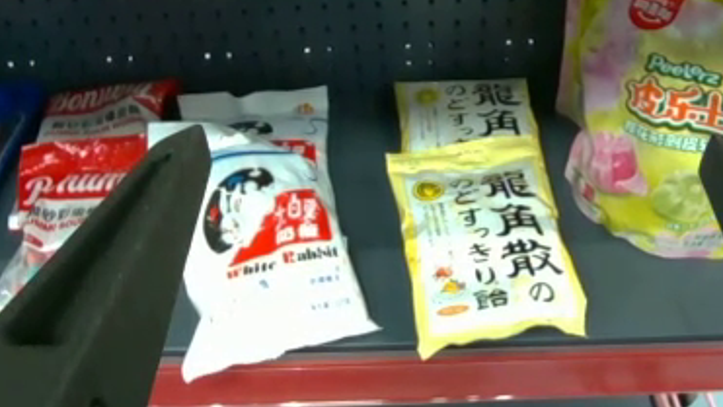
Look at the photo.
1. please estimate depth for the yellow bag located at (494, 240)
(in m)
0.430 m
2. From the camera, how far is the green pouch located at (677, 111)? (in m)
0.375 m
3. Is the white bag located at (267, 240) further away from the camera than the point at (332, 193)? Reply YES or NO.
NO
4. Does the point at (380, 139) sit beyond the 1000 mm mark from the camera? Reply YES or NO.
NO
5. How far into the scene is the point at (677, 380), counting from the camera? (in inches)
15.9 in
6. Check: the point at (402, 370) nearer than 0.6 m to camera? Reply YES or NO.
YES
